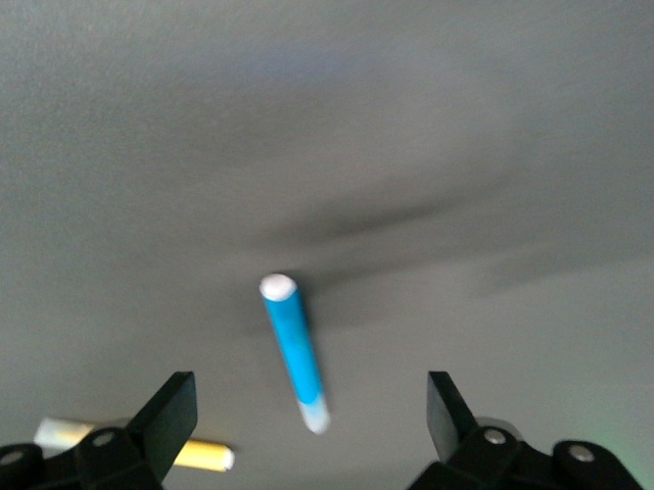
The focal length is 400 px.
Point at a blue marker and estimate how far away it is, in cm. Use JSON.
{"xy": [280, 293], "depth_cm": 18.5}
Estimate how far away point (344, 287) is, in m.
0.20
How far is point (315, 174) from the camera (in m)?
0.16
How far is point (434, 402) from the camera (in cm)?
13.7
